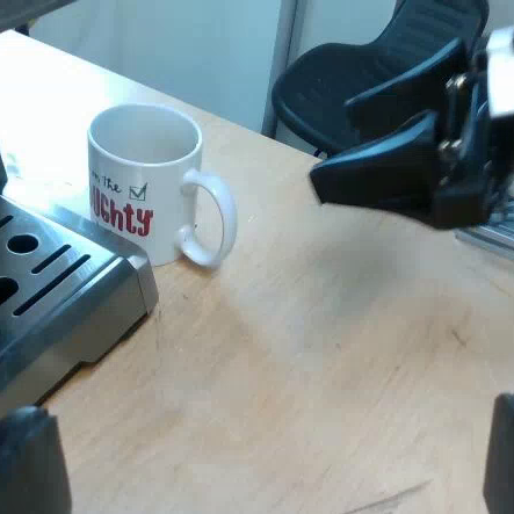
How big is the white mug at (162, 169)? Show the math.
Real size ≈ 11.7 cm
Opposite edges: (162, 106), (162, 263)
Size in the image = 263 − 106 = 157 px
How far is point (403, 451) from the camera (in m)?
0.444
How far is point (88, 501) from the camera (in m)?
0.389
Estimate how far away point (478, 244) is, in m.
0.608
